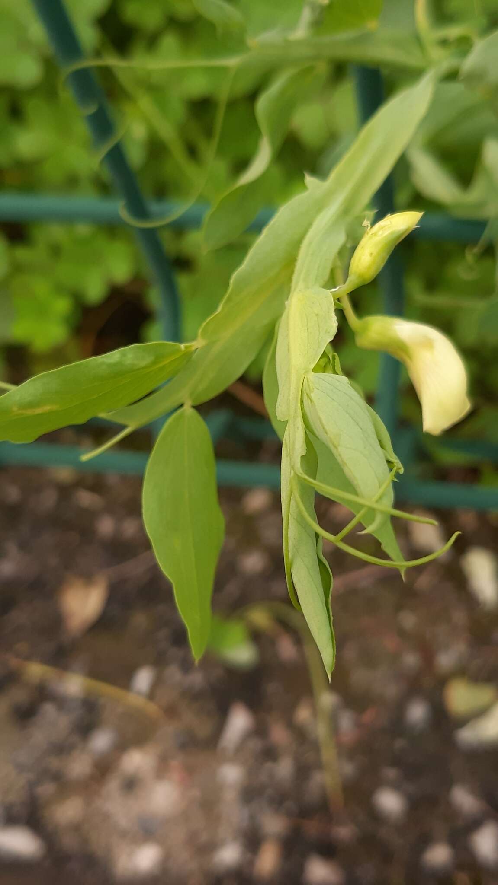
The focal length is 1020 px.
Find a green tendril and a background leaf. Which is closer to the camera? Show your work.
Green tendril: pixel (367, 555), depth ≈ 19.2 cm
Background leaf: pixel (185, 518), depth ≈ 24.5 cm
Depths: 19.2 < 24.5
Closer to the camera: green tendril
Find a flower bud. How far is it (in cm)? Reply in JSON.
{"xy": [422, 366], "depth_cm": 21.0}
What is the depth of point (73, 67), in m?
0.30
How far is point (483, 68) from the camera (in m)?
0.28
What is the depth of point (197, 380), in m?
0.25
